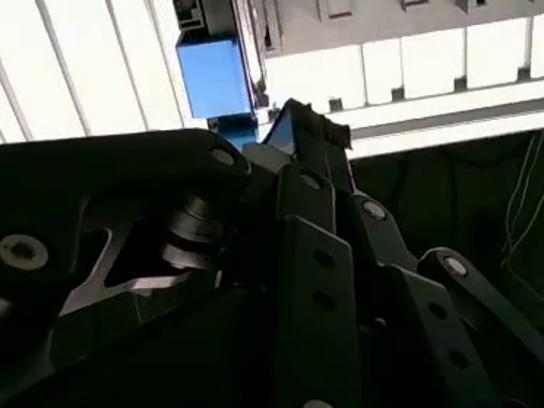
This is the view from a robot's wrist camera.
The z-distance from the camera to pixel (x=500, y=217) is 56.1 in.
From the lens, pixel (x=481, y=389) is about 3.2 in away.
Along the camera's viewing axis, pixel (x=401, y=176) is 53.2 in out.
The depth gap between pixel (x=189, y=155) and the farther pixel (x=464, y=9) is 8.1 in.
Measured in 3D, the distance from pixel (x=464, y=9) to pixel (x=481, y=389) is 11.0 in.
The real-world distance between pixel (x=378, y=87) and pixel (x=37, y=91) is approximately 8.4 in.
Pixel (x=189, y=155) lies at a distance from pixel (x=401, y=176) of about 50.5 in.
